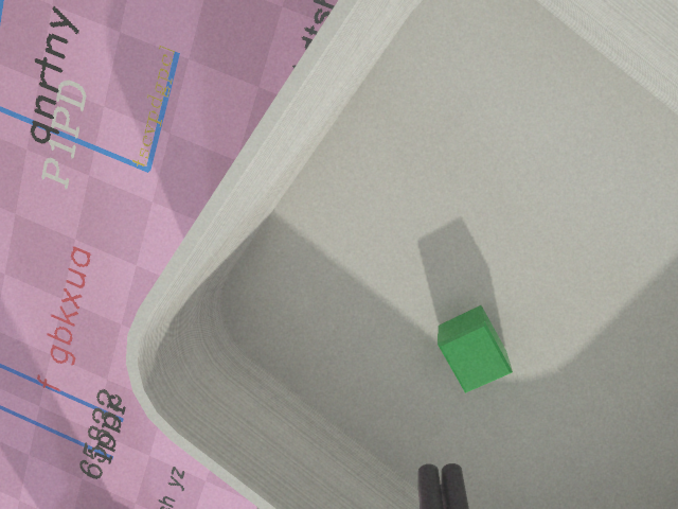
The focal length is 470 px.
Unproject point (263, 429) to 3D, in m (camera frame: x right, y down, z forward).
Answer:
(-0.034, 0.081, 0.222)

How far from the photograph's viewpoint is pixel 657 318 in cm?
21.0

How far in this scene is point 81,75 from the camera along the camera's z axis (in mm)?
250

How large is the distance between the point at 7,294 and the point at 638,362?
13.46 inches

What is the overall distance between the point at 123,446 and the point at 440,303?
8.31 inches

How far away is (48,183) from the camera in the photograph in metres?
0.268

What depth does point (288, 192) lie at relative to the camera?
0.774 feet

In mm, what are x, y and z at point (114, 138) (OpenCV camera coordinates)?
(-114, -60, 253)

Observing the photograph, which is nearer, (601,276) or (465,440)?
(601,276)

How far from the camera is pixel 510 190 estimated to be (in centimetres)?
21.2

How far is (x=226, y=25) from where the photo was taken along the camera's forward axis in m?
0.228

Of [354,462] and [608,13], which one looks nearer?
[608,13]

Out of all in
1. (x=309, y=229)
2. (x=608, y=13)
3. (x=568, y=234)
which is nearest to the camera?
(x=608, y=13)

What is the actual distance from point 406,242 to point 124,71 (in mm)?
163

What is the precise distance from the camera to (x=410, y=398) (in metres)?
0.245

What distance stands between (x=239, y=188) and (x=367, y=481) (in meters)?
0.158

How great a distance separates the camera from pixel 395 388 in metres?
0.246

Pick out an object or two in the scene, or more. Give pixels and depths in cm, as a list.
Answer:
- block [474, 349]: 20.6 cm
- bin [530, 210]: 21.2 cm
